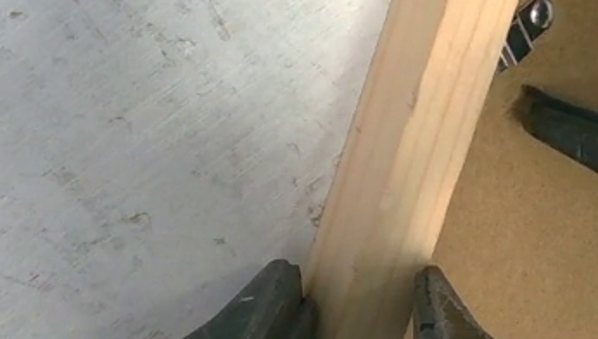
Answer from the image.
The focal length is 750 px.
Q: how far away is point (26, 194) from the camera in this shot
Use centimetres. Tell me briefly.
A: From where the picture was taken, point (26, 194) is about 13.1 centimetres away.
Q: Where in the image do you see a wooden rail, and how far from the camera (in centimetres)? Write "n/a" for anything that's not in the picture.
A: (467, 30), 13.3 centimetres
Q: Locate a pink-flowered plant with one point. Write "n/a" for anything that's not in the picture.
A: n/a
